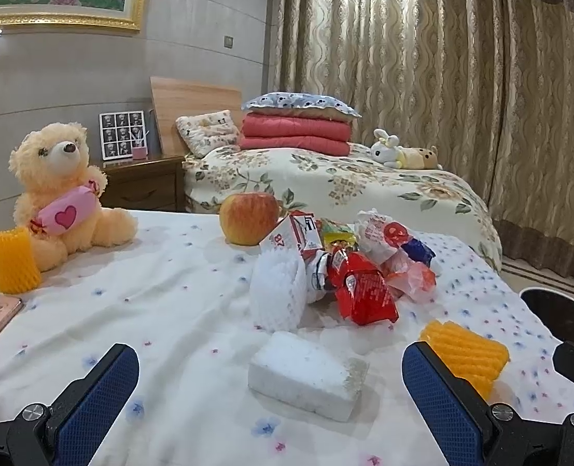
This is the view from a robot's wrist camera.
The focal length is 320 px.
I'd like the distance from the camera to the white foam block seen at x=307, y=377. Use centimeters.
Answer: approx. 19.5 centimeters
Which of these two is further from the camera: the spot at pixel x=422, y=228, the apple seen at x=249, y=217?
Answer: the spot at pixel x=422, y=228
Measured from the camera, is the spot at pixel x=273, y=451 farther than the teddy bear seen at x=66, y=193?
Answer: no
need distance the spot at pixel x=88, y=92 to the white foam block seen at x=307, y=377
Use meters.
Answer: approx. 1.665 meters
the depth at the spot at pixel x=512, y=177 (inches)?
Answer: approx. 67.8 inches
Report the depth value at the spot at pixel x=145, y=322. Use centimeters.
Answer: approx. 27.0 centimeters
